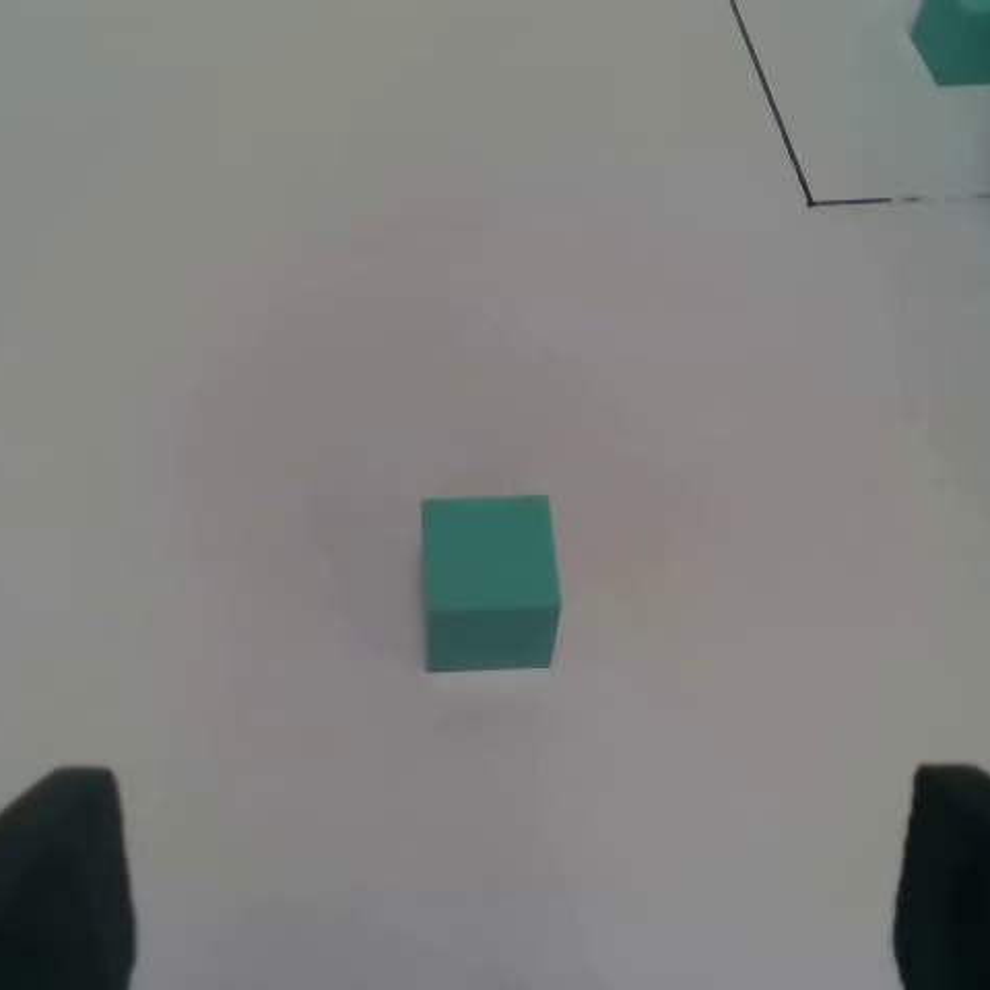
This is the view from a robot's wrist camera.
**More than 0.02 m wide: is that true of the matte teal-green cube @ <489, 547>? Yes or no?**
yes

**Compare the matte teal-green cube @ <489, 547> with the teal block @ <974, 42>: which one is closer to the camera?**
the matte teal-green cube

